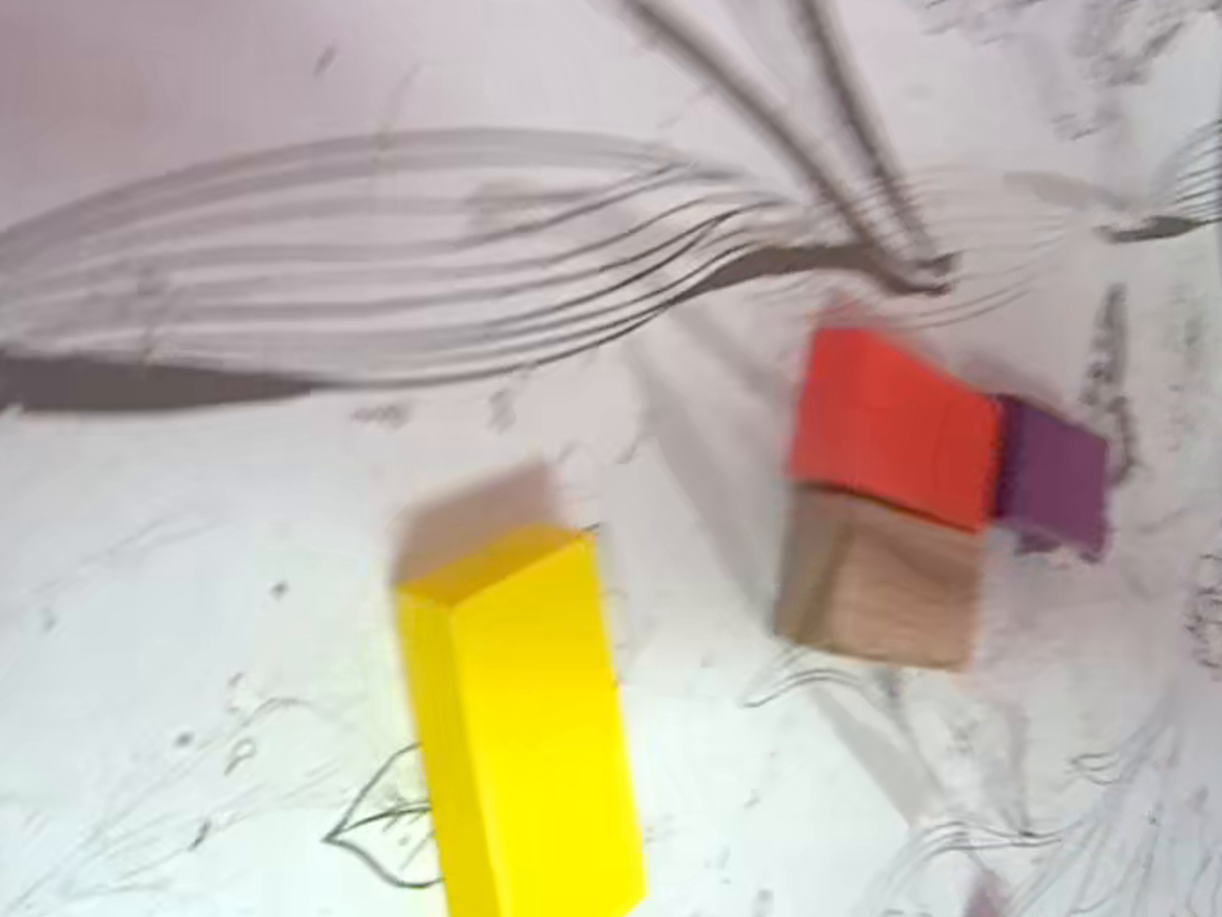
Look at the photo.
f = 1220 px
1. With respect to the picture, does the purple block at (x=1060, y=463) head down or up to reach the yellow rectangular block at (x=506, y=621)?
down
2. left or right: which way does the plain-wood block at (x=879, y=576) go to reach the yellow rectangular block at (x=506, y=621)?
left
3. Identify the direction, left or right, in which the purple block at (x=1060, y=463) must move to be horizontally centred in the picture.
left
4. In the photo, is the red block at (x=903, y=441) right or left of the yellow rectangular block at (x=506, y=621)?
right
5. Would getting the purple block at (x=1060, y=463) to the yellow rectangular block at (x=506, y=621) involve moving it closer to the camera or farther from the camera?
closer
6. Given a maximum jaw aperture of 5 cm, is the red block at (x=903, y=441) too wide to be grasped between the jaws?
No.
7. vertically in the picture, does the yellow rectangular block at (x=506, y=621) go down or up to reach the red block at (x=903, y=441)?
up
